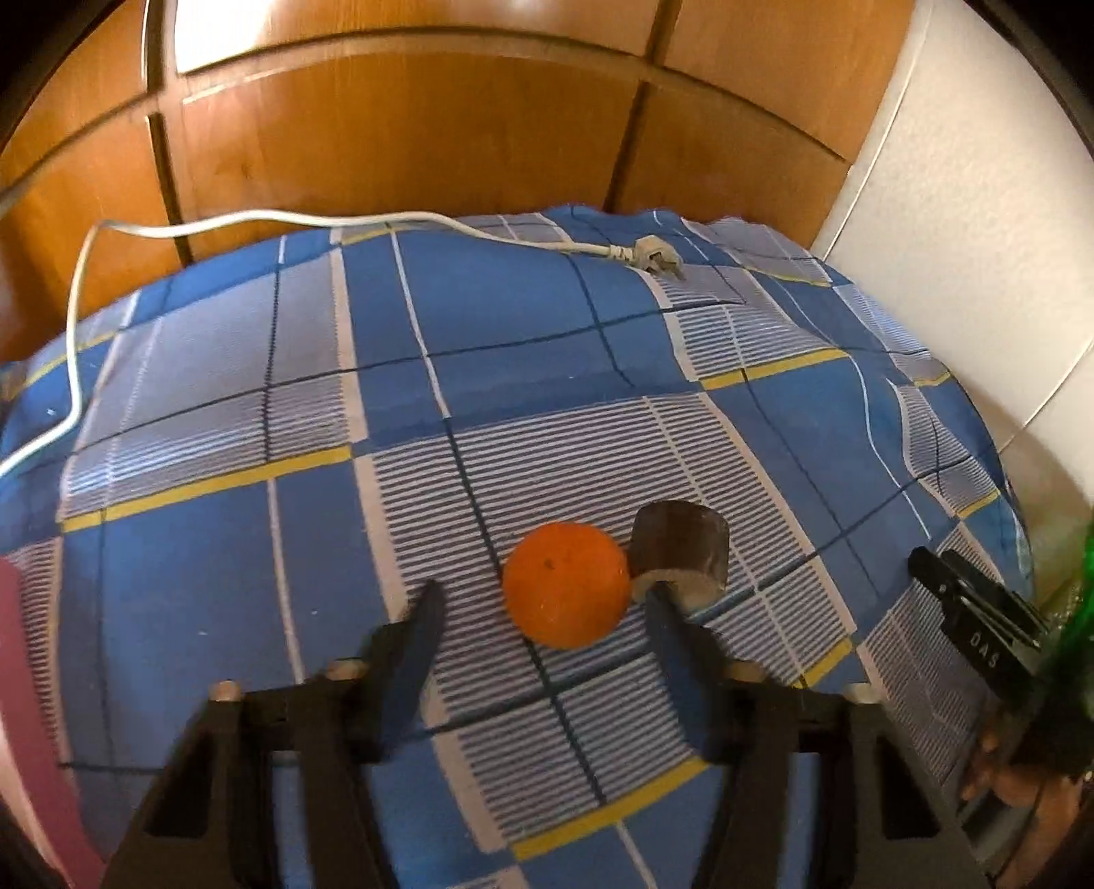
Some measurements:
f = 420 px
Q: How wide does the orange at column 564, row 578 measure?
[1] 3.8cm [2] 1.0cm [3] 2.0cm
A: 1
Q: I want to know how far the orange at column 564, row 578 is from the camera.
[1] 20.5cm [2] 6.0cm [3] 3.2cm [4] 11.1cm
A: 4
